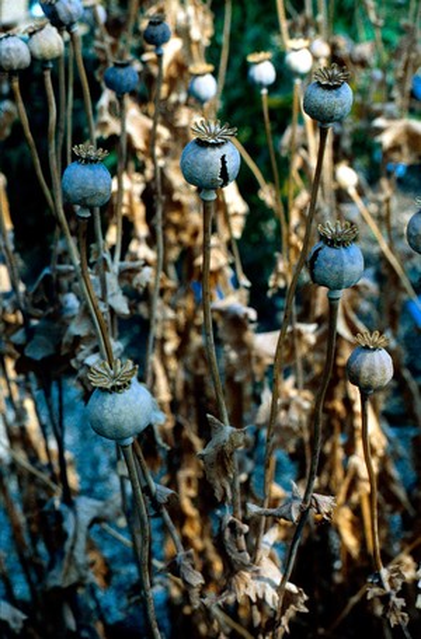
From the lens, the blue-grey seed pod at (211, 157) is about 82.2cm away.
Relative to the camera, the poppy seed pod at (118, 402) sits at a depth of 81.4cm.
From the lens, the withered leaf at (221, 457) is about 96.0cm away.
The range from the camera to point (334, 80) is 86.5cm.
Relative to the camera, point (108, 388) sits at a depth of 81.7cm.
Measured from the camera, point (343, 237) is 84.7cm away.
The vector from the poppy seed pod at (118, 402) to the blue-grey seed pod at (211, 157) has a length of 16.1cm.
